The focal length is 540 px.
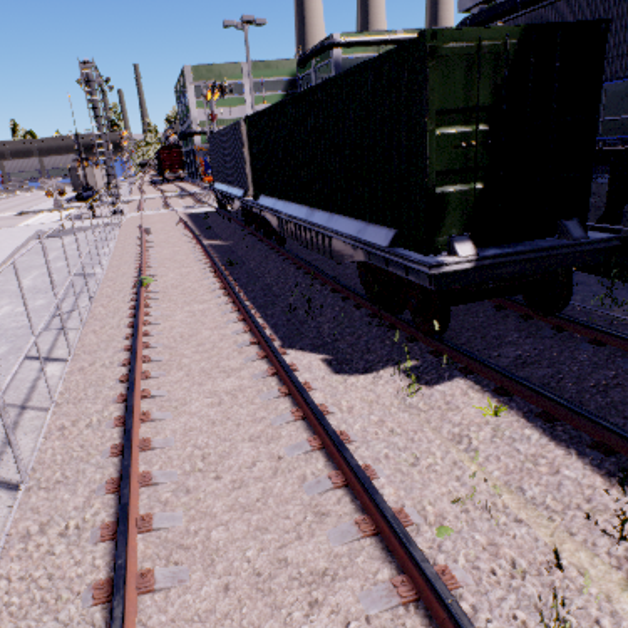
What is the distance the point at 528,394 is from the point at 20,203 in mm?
76178

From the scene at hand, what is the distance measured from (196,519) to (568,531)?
10.2 feet

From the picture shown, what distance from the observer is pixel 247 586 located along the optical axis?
3.77 metres

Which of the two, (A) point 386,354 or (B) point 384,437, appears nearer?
(B) point 384,437

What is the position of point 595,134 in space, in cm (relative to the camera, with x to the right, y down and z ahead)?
(376, -236, 767)

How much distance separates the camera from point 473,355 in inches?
281

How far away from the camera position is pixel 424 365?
7.50m

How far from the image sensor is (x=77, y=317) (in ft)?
39.9

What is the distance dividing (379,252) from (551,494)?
4.65 metres

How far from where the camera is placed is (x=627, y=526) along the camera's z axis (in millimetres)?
4224

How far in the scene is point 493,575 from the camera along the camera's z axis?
12.4 ft

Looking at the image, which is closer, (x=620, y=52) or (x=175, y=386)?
(x=175, y=386)

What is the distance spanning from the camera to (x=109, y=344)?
31.4ft

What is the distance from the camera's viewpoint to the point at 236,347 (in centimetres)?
883

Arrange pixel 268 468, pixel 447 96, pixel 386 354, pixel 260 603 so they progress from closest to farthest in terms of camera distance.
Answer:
pixel 260 603, pixel 268 468, pixel 447 96, pixel 386 354

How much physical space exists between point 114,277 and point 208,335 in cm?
754

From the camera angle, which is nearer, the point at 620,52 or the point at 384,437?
the point at 384,437

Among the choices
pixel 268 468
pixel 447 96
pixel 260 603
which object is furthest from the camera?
pixel 447 96

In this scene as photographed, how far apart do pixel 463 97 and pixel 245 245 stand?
12807mm

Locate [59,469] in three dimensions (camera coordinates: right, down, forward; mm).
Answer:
(-2796, 1721, 5606)

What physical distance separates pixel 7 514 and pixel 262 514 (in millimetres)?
2660

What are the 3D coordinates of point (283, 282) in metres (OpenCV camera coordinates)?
(-0.77, -0.72, 13.29)

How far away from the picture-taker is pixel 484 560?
393 centimetres
